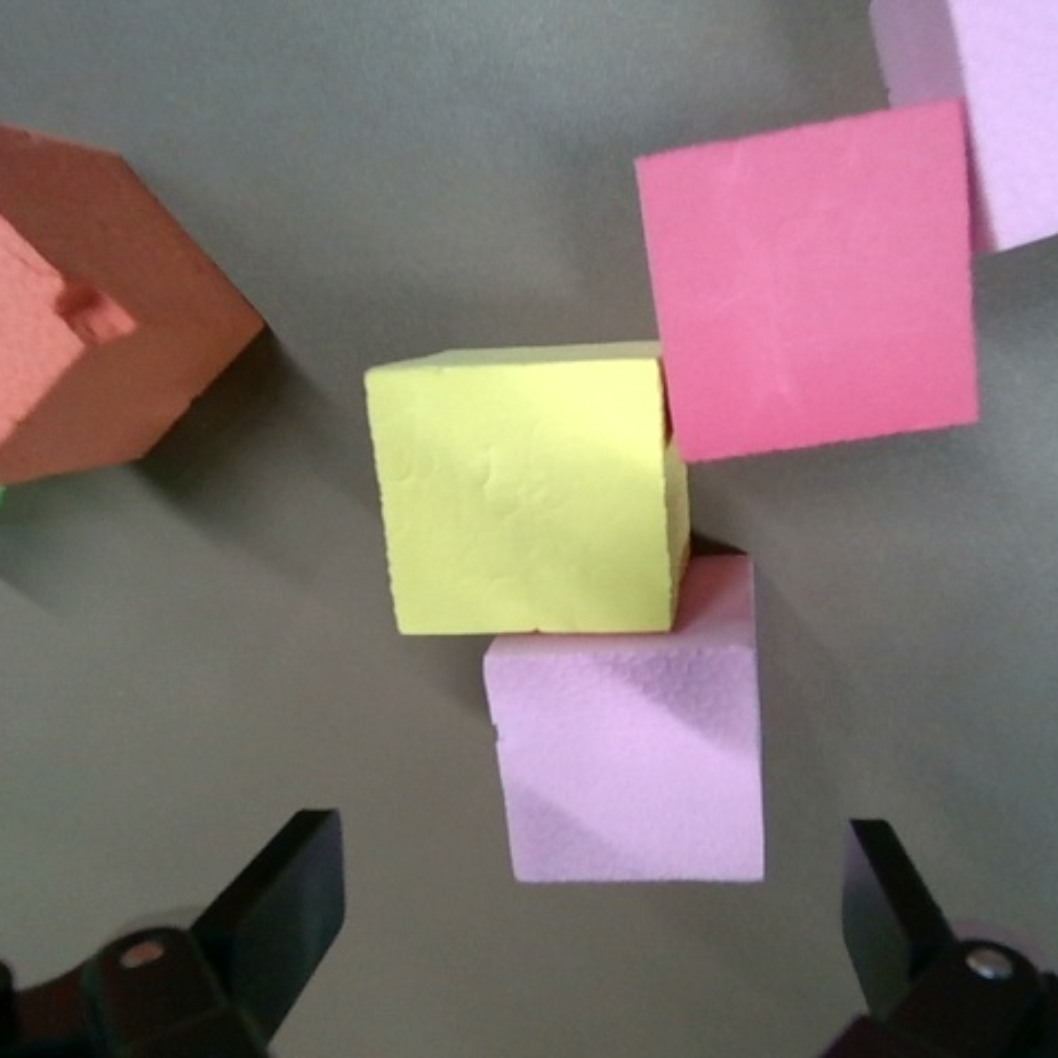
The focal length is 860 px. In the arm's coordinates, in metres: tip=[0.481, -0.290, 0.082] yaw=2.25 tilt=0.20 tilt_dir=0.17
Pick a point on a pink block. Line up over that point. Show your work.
Pink block: pixel (631, 750)
Spot straight below the gripper: (614, 779)
Gap right in the image ≈ 0.004 m
Gap up in the image ≈ 0.008 m
Image right, in the arm's axes = (cos(yaw), sin(yaw)) = (cos(2.25), sin(2.25)) = (-0.628, 0.778)
Image up, in the arm's axes = (-sin(yaw), cos(yaw)) = (-0.778, -0.628)
Move = gap right · image right + gap up · image up = 0.004 · (-0.628, 0.778) + 0.008 · (-0.778, -0.628) = (-0.009, -0.002) m
Target = tip + move = (0.481, -0.290) + (-0.009, -0.002) = (0.472, -0.292) m
Distance to move = √((-0.009)² + (-0.002)²) = 0.009 m
Lined up before moving (within 0.02 m)? 0.009 < 0.02, so yes
